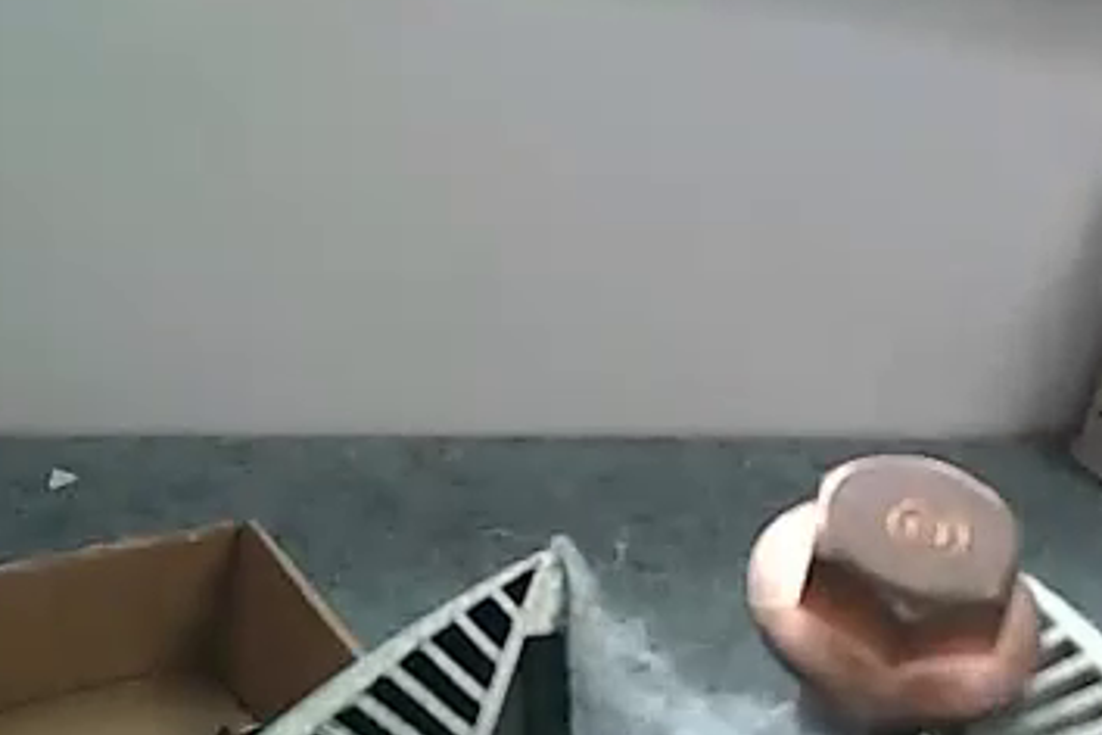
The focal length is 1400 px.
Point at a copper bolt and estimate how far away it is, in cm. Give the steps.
Position in the image: (898, 568)
Edge pixels: (782, 656), (1016, 539)
Size in the image = √((1016 - 782)² + (656 - 539)²) = 262 px
Actual size ≈ 2.1 cm
Depth = focal length × actual size / size in the image = 1400 × 2.1 / 262 = 11.2 cm
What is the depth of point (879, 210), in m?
0.629
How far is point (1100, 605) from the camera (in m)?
0.606
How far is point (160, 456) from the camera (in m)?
0.525
